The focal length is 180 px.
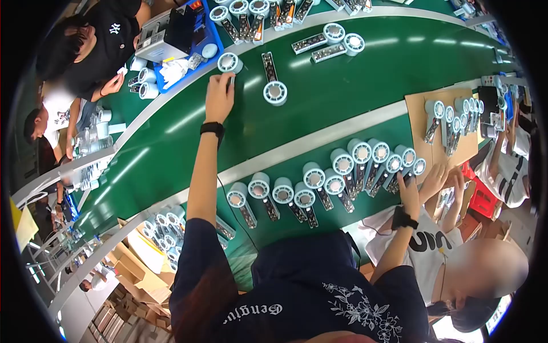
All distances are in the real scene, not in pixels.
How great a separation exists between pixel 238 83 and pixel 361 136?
1.357 ft

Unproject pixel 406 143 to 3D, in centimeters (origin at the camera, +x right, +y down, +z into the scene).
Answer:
(41.7, -9.3, 43.8)

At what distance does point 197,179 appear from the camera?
13.72 inches

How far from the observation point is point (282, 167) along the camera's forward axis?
20.13 inches

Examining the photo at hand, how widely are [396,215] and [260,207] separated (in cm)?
41.3

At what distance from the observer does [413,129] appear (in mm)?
424

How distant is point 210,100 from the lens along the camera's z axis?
38.6 cm

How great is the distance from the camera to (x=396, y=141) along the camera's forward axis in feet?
1.45

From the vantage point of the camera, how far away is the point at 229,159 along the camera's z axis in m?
0.56

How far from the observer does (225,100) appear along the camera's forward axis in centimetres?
39.1

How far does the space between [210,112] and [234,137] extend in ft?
0.53

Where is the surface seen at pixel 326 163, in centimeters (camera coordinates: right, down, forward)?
(14.5, -2.6, 48.6)

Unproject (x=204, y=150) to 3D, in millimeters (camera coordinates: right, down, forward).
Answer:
(-164, -51, 371)

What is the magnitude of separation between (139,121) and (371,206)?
879mm

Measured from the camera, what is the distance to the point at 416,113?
40.5 cm

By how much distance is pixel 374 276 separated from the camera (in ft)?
1.16

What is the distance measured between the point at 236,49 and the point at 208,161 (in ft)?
1.14

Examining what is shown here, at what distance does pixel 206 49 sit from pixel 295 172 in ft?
1.50
